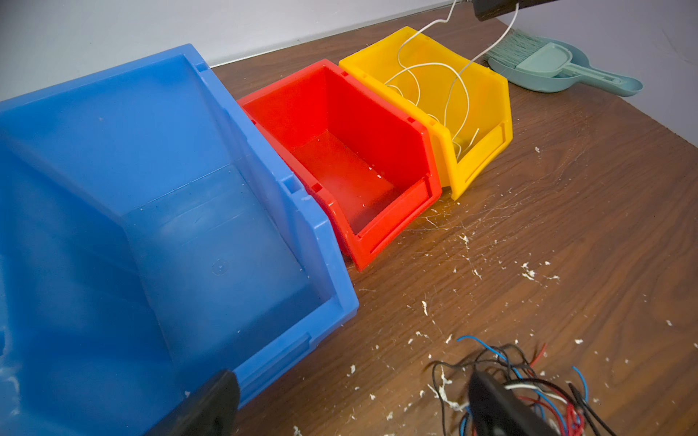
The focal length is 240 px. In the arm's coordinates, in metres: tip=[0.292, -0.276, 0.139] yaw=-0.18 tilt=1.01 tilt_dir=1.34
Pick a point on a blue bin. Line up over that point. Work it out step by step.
Blue bin: at (173, 271)
Going straight down, the gripper lands at: (339, 385)
Offset right in the image ~ -0.159 m
Offset up in the image ~ 0.088 m
Image right, in the arm's axes = (cos(yaw), sin(yaw)) = (cos(-0.18), sin(-0.18)) = (0.984, -0.179)
Image up, in the arm's axes = (-sin(yaw), cos(yaw)) = (0.179, 0.984)
Move = offset right * image right + offset up * image up = -0.159 * (0.984, -0.179) + 0.088 * (0.179, 0.984) = (-0.141, 0.115) m
New position = tip + move = (0.292, -0.276) + (-0.141, 0.115) = (0.151, -0.161) m
Length of the move = sqrt((-0.141)**2 + 0.115**2) = 0.182 m
Lined up already (within 0.02 m)? 0.182 >= 0.02, so no
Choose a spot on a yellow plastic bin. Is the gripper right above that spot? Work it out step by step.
Yellow plastic bin: at (372, 65)
Going straight down, the gripper lands at: (339, 385)
Offset right in the image ~ 0.032 m
Offset up in the image ~ 0.311 m
Image right, in the arm's axes = (cos(yaw), sin(yaw)) = (cos(-0.18), sin(-0.18)) = (0.984, -0.179)
Image up, in the arm's axes = (-sin(yaw), cos(yaw)) = (0.179, 0.984)
Move = offset right * image right + offset up * image up = 0.032 * (0.984, -0.179) + 0.311 * (0.179, 0.984) = (0.087, 0.300) m
New position = tip + move = (0.292, -0.276) + (0.087, 0.300) = (0.379, 0.024) m
Length of the move = sqrt(0.087**2 + 0.300**2) = 0.312 m
Lined up (within 0.02 m)? 0.312 >= 0.02, so no
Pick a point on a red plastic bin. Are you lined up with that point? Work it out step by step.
Red plastic bin: at (352, 146)
Going straight down, the gripper lands at: (339, 385)
Offset right in the image ~ 0.012 m
Offset up in the image ~ 0.245 m
Image right, in the arm's axes = (cos(yaw), sin(yaw)) = (cos(-0.18), sin(-0.18)) = (0.984, -0.179)
Image up, in the arm's axes = (-sin(yaw), cos(yaw)) = (0.179, 0.984)
Move = offset right * image right + offset up * image up = 0.012 * (0.984, -0.179) + 0.245 * (0.179, 0.984) = (0.056, 0.239) m
New position = tip + move = (0.292, -0.276) + (0.056, 0.239) = (0.348, -0.037) m
Length of the move = sqrt(0.056**2 + 0.239**2) = 0.245 m
Lined up (within 0.02 m)? 0.245 >= 0.02, so no
